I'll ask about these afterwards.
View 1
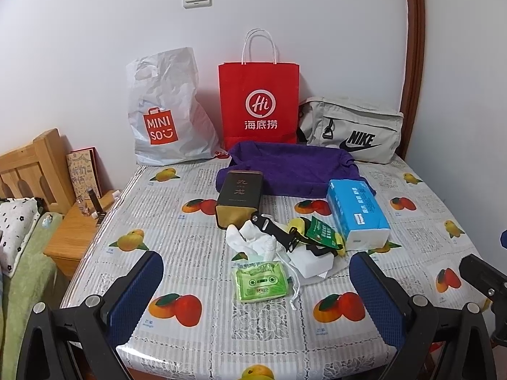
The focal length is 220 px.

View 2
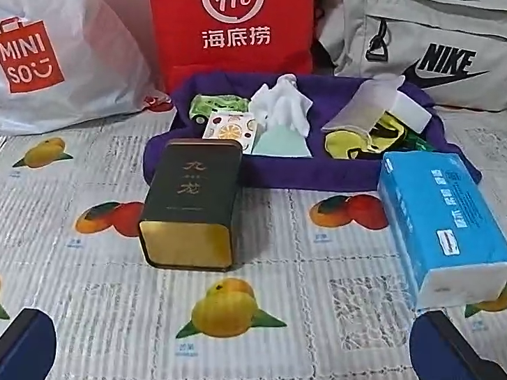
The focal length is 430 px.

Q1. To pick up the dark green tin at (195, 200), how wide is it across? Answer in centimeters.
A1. ~7.8 cm.

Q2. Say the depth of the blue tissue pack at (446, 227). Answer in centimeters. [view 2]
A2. ~32.9 cm.

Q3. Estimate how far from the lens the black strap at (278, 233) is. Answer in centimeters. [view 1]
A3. ~36.2 cm.

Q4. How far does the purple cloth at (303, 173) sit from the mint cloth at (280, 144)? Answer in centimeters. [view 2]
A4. ~6.4 cm.

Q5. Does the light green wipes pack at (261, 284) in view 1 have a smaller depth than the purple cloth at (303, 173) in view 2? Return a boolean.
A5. True

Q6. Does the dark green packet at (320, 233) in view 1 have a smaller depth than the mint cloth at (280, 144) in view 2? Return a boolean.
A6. True

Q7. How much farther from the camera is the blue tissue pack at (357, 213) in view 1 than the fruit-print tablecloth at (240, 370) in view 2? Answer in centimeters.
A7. 7.0 cm.

